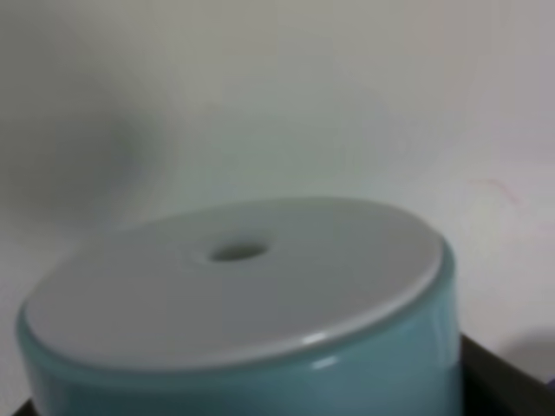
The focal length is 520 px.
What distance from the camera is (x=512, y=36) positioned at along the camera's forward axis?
0.660ft

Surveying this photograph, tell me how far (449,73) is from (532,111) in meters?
0.038

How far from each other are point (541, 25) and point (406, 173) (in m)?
0.074

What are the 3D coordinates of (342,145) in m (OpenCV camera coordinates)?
(0.024, -0.026, 0.210)

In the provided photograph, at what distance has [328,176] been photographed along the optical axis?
0.213 meters

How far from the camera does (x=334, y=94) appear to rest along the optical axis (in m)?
0.204

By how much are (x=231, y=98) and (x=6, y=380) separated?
155 mm

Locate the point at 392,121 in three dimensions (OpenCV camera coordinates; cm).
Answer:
(4.3, -3.5, 20.8)

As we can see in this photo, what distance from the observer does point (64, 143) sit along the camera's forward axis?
0.202 meters

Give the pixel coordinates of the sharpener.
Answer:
(261,346)

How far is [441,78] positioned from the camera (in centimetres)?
20.4

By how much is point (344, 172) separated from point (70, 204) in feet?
0.359

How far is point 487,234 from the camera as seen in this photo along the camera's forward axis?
0.740 feet

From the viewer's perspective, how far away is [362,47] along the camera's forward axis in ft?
0.653

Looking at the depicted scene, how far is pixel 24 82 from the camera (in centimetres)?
19.4
